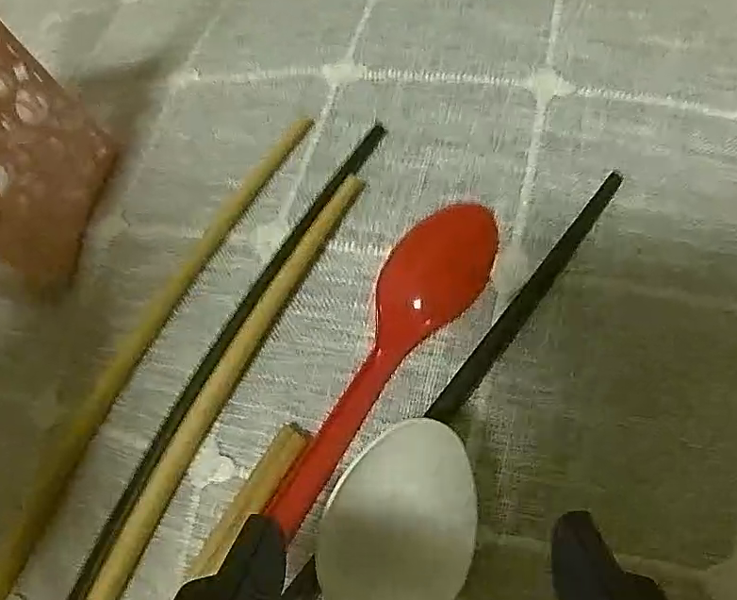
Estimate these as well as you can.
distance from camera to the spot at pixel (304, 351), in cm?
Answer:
approx. 16.1 cm
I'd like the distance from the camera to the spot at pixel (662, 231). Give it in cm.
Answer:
approx. 14.5 cm
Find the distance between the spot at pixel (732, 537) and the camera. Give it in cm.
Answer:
approx. 11.0 cm
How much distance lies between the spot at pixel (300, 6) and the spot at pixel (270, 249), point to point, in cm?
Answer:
approx. 11.7 cm
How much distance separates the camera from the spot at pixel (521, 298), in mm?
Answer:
approx. 148 mm
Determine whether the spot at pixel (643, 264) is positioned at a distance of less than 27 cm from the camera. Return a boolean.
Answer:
true
